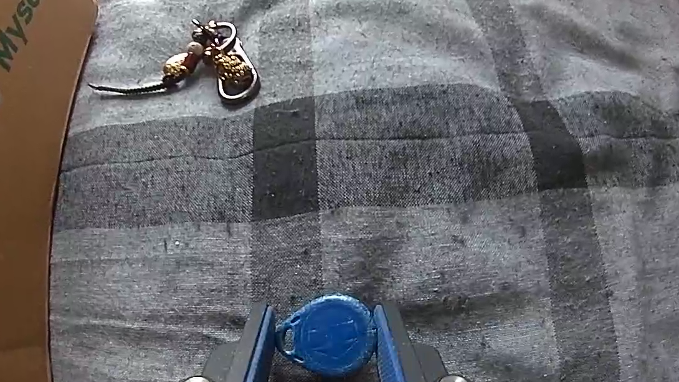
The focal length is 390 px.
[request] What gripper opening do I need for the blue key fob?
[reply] 2.9 centimeters
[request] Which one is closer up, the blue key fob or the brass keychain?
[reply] the blue key fob
